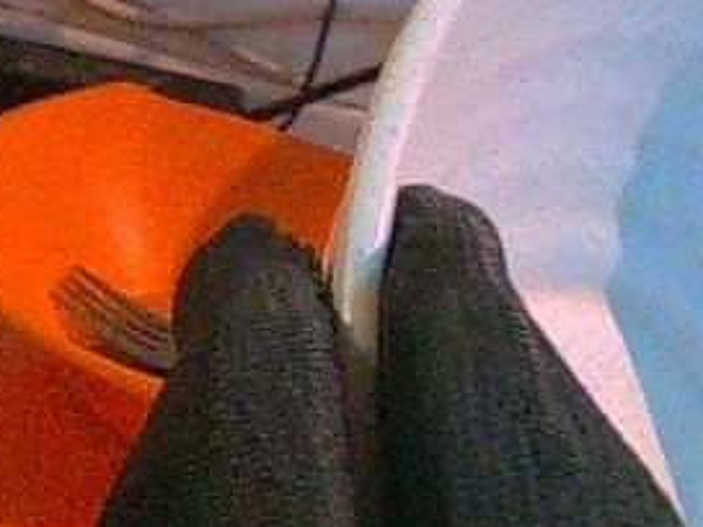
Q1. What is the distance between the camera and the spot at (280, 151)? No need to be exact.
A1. 39 centimeters.

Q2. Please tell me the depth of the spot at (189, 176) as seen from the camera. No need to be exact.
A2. 38 centimeters.

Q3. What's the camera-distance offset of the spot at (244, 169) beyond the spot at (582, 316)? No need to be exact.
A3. 21 centimeters.

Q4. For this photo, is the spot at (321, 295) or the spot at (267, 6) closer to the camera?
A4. The spot at (321, 295).

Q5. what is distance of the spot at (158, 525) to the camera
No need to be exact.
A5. 6 centimeters.

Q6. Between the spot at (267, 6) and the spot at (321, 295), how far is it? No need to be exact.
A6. 43 centimeters.

